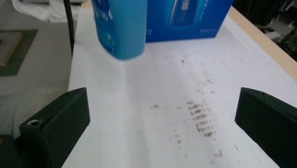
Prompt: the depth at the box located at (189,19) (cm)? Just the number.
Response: 37.1

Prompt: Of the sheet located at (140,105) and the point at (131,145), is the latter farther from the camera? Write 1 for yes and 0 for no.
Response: 0

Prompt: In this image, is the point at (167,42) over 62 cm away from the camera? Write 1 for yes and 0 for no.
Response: 0

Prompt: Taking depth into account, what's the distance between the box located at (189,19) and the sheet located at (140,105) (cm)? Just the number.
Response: 24.4

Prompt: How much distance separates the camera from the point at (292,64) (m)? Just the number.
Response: 0.385

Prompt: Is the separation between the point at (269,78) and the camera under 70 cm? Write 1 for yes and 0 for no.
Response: 1

